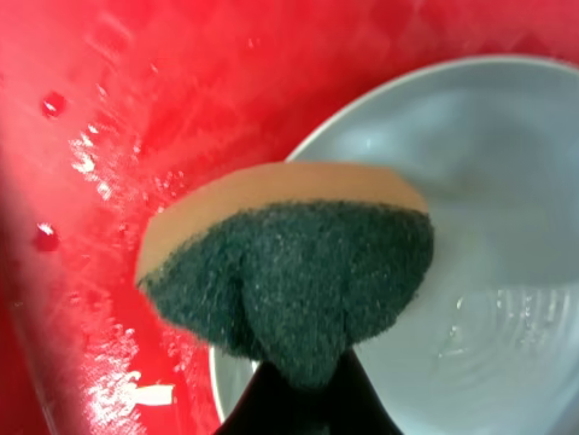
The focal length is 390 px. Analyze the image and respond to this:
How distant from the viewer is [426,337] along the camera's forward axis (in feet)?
0.49

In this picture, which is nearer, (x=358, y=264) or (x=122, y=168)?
(x=358, y=264)

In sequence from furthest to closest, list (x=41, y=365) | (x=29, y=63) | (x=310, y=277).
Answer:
(x=41, y=365) → (x=29, y=63) → (x=310, y=277)

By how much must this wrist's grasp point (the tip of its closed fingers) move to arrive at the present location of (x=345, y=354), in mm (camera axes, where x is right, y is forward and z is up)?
(7, -16, 6)

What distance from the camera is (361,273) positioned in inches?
2.94

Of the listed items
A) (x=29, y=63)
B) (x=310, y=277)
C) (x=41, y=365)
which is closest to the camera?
(x=310, y=277)

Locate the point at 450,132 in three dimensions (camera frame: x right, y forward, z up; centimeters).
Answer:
(5.6, 13.3, 3.0)

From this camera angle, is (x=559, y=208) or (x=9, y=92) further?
(x=559, y=208)

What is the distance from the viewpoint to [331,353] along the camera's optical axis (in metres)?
0.08

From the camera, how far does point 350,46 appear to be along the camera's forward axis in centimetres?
12.8

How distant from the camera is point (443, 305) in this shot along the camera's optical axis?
14.8 cm

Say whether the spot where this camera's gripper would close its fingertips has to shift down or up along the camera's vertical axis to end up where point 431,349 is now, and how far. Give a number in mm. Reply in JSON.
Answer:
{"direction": "down", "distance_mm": 19}

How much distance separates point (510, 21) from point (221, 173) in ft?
0.37

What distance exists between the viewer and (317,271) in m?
0.07

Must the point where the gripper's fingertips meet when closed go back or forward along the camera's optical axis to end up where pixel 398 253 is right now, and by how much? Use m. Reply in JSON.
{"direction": "back", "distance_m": 0.020}

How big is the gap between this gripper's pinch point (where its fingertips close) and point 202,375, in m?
0.07

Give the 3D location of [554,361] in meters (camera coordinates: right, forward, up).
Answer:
(0.113, 0.159, -0.061)

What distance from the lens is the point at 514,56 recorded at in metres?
0.13

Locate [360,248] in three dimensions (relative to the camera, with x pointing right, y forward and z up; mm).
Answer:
(13, 74, -6)

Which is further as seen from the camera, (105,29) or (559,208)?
(559,208)

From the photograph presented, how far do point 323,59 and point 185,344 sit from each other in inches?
4.35

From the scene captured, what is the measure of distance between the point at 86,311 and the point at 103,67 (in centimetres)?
8.0

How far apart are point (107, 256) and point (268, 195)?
0.08 metres

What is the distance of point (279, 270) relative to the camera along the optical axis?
0.07 meters

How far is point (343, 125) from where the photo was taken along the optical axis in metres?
0.13

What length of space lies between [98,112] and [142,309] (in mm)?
67

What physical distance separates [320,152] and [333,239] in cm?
6.3
